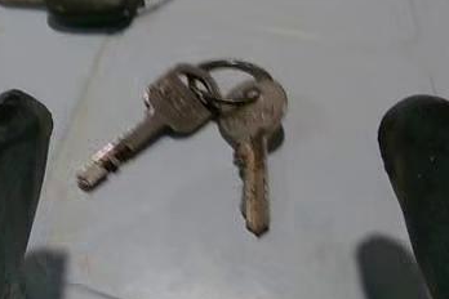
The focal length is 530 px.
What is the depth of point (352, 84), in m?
0.172
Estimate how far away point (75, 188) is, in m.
0.143
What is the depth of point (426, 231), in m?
0.086
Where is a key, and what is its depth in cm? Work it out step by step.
Location: (177, 114)
Endpoints: (77, 179), (212, 79)
Apparent span = sqrt((212 - 77)^2 + (179 - 79)^2) = 168 px
True span: about 5.2 cm
Distance from the camera = focal length * true span / apparent span = 530 * 5.2 / 168 = 16.4 cm
